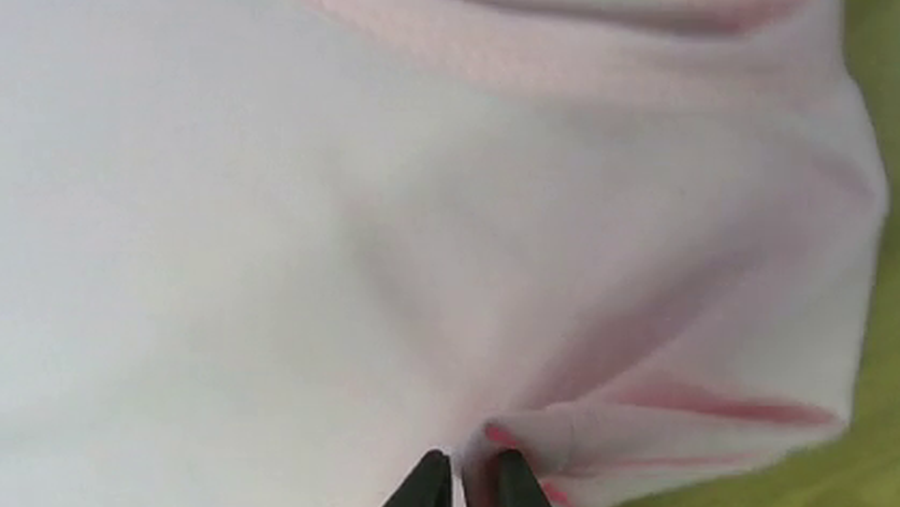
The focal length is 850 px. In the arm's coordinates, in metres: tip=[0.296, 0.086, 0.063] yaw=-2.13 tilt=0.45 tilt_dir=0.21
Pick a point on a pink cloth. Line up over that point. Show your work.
Pink cloth: at (263, 170)
Spot straight below the gripper: (534, 360)
Gap right in the image ≈ -0.061 m
Gap up in the image ≈ 0.035 m
Image right, in the arm's axes = (cos(yaw), sin(yaw)) = (cos(-2.13), sin(-2.13)) = (-0.531, -0.848)
Image up, in the arm's axes = (-sin(yaw), cos(yaw)) = (0.848, -0.531)
Move = gap right × image right + gap up × image up = -0.061 × (-0.531, -0.848) + 0.035 × (0.848, -0.531) = (0.062, 0.033) m
Goal = tip + move = (0.296, 0.086) + (0.062, 0.033) = (0.358, 0.119) m
Distance to move = √(0.062² + 0.033²) = 0.070 m
Lined up already (within 0.02 m)? 0.070 ≥ 0.02, so no
